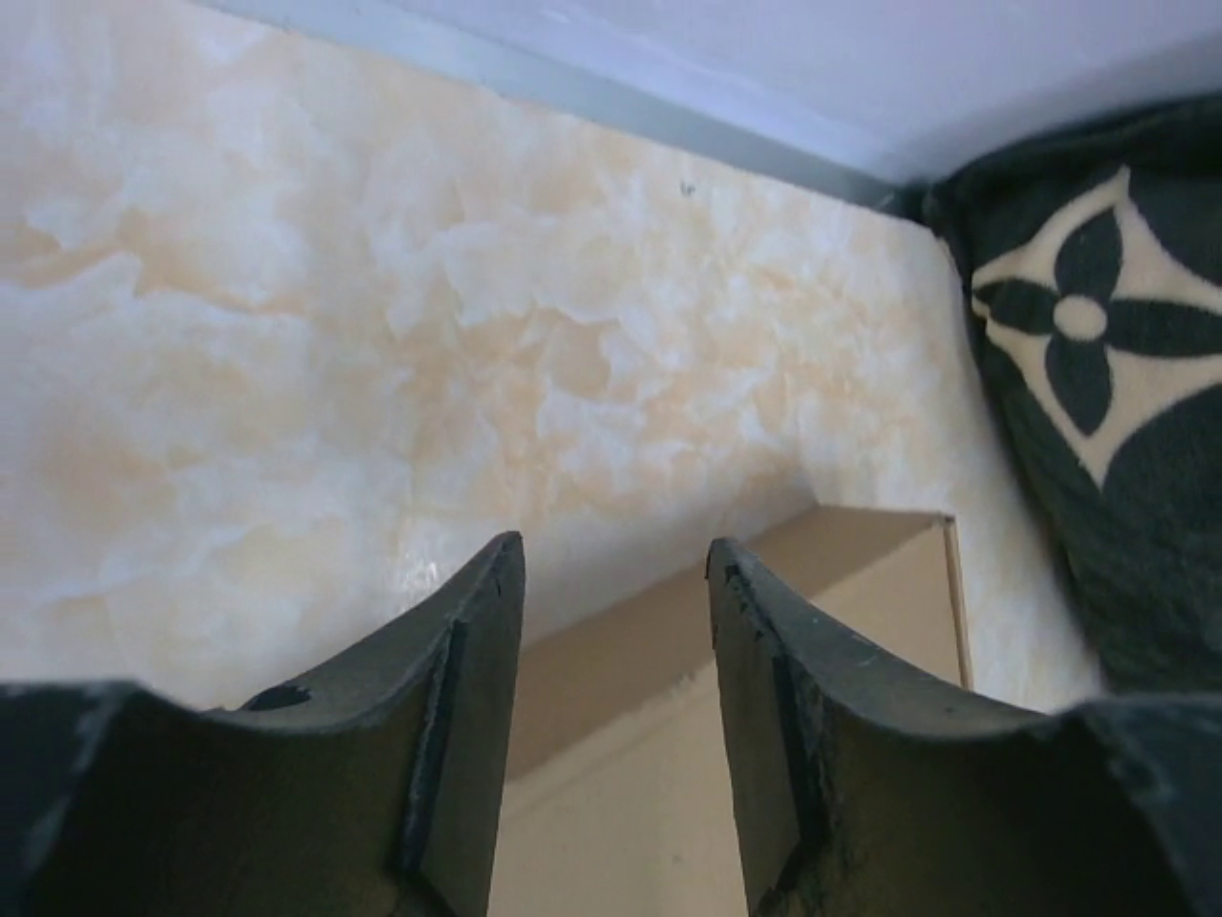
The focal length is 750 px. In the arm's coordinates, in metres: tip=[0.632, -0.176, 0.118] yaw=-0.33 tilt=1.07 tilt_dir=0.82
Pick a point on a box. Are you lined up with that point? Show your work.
Box: at (617, 812)
Where the gripper would land if lowered straight down: (452, 539)
Gap right in the image ≈ 0.023 m
Gap up in the image ≈ -0.067 m
Image right, in the arm's axes = (cos(yaw), sin(yaw)) = (cos(-0.33), sin(-0.33)) = (0.946, -0.324)
Image up, in the arm's axes = (-sin(yaw), cos(yaw)) = (0.324, 0.946)
Move = gap right * image right + gap up * image up = 0.023 * (0.946, -0.324) + (-0.067) * (0.324, 0.946) = (0.000, -0.071) m
Target = tip + move = (0.632, -0.176) + (0.000, -0.071) = (0.632, -0.247) m
Distance to move = sqrt(0.000^2 + (-0.071)^2) = 0.071 m
Lined up (within 0.02 m)? 0.071 >= 0.02, so no
